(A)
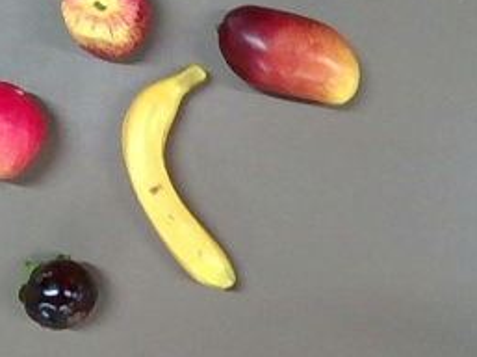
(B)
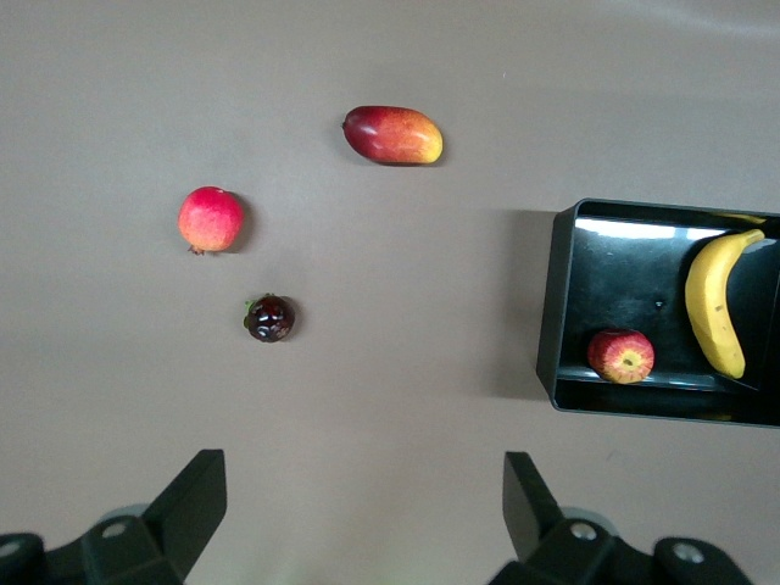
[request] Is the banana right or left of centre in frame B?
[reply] Right
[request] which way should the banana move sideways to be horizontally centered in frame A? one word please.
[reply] Right
